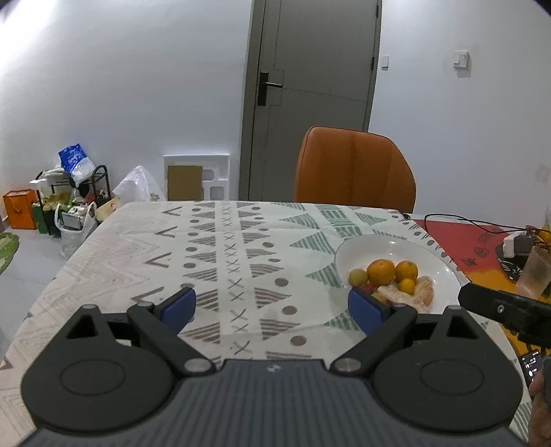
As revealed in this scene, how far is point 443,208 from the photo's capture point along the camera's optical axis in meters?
1.020

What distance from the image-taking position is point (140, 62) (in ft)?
4.065

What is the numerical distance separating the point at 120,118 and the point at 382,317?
1883 millimetres

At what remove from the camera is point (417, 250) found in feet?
1.269

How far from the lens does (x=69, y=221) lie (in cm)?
127.7

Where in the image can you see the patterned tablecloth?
(214,248)

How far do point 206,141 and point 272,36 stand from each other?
83.8cm

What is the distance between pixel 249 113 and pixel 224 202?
1208 millimetres

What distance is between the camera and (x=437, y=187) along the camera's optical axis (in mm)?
1052

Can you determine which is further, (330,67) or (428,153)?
(330,67)

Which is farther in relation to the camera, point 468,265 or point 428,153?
point 428,153

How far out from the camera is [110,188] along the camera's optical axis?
1.626 metres

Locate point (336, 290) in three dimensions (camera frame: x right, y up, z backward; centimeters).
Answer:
(8.8, -8.4, -34.3)

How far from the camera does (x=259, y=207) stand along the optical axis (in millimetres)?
545

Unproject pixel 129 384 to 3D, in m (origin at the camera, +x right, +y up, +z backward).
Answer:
(-0.034, -0.037, -0.046)

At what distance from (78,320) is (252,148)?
1.695 metres

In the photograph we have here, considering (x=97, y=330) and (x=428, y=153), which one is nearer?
(x=97, y=330)

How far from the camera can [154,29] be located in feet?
3.720
